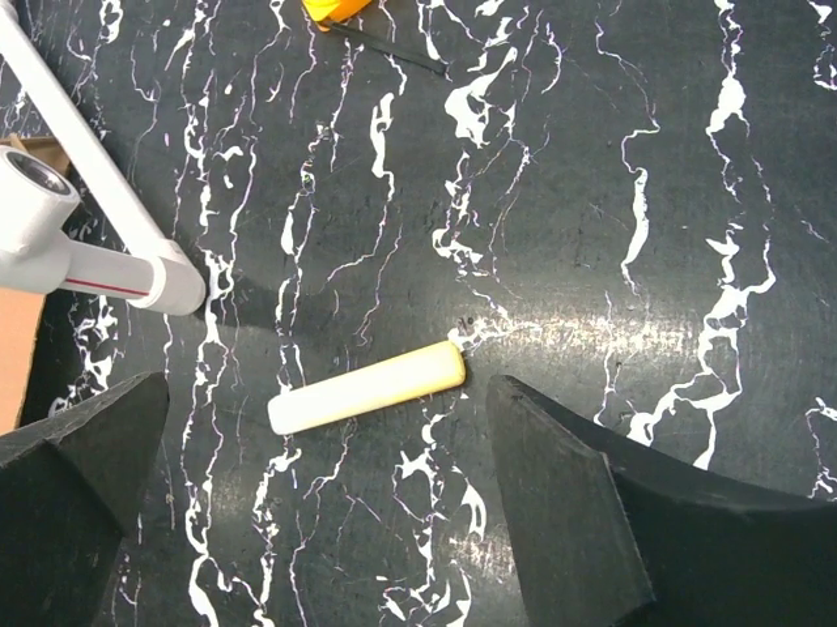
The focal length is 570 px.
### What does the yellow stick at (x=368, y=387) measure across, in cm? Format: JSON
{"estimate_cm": 2.4}

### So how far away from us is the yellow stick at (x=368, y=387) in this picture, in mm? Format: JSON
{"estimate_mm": 309}

